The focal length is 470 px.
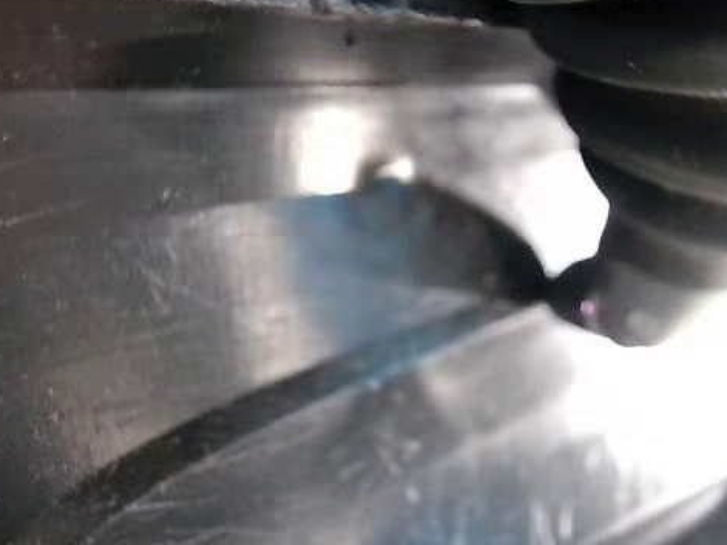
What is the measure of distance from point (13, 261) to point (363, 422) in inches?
3.42

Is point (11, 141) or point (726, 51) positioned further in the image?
point (11, 141)

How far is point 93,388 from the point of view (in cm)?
10.6

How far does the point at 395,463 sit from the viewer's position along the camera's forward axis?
13.4cm

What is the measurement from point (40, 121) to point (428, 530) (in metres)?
0.143

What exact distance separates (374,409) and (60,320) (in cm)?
7.6

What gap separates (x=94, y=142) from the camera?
9.5 cm

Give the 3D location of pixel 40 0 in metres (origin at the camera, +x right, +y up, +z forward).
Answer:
(-0.052, 0.044, 0.079)

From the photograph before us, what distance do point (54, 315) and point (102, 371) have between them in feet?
0.050

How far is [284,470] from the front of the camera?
126mm

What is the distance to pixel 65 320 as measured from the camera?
101 mm

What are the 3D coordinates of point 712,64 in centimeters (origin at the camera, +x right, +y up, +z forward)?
(4.4, 2.6, 5.7)

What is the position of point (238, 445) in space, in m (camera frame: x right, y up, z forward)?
(-0.031, -0.044, 0.120)

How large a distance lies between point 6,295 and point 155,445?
0.045m

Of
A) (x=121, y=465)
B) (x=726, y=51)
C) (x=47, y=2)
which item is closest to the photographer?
(x=726, y=51)

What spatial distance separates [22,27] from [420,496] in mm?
142

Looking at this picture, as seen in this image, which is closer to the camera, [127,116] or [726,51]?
[726,51]

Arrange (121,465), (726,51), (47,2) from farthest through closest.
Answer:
(121,465)
(47,2)
(726,51)

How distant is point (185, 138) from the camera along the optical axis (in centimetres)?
9.8

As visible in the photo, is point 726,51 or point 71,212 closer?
point 726,51

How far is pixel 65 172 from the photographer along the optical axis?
95 mm

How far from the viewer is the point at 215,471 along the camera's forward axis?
119 millimetres

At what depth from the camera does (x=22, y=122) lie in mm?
91
